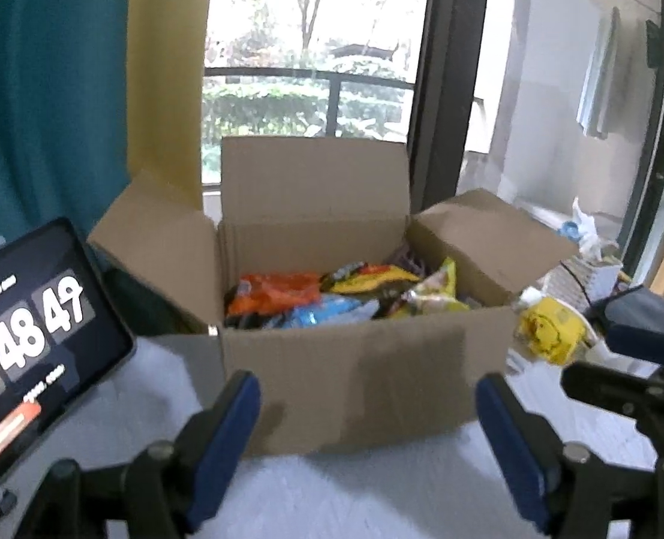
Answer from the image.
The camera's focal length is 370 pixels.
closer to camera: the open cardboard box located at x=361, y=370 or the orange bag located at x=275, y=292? open cardboard box
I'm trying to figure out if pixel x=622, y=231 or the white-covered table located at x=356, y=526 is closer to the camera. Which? white-covered table located at x=356, y=526
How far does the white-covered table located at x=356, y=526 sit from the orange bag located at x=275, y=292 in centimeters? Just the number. 23
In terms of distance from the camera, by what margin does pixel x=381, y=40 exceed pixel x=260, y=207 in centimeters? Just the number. 74
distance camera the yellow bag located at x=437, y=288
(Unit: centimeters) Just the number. 37
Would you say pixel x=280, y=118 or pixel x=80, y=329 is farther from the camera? pixel x=280, y=118
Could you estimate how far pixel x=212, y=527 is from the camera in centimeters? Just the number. 22
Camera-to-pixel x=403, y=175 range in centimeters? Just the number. 51
